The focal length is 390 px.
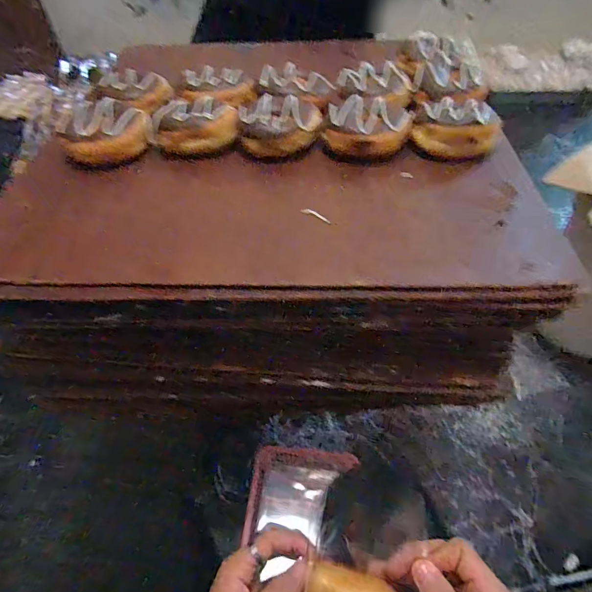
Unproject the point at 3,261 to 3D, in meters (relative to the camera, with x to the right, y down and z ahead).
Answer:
(-0.280, -0.034, 0.372)

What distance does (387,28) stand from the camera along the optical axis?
74.05 inches

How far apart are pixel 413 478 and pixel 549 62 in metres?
2.022

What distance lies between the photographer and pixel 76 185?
431mm

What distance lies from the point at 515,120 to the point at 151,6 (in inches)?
75.53

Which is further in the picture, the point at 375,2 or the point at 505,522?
the point at 375,2

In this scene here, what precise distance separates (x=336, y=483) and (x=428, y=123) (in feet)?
2.203

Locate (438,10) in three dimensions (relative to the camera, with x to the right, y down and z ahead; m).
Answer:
(0.666, -1.334, 1.814)

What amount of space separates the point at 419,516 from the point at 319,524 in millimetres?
192

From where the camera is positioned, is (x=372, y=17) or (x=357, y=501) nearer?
(x=357, y=501)

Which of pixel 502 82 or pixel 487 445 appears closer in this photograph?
pixel 487 445

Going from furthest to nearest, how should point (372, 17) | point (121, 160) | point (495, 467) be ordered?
1. point (372, 17)
2. point (495, 467)
3. point (121, 160)

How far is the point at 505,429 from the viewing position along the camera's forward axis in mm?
818

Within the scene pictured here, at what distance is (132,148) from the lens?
45.7cm

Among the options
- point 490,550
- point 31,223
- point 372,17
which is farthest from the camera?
point 372,17

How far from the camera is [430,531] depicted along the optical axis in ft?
2.374

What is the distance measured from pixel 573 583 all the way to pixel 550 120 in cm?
188.2

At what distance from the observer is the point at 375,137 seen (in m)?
0.430

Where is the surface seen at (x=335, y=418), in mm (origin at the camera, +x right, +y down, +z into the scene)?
(85, 260, 827)

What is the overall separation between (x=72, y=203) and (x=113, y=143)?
86mm

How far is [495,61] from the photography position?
177.0cm

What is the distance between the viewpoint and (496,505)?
0.726 metres

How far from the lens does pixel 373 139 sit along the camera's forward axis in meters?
0.430
